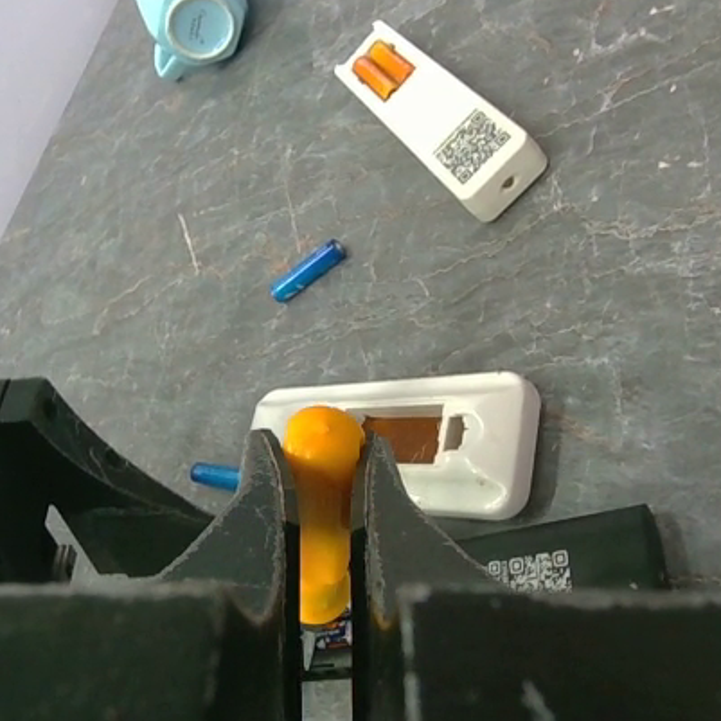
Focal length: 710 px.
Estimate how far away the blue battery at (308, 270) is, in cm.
35.9
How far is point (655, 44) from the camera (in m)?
0.27
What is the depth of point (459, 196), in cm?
27.4
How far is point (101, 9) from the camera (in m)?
0.82
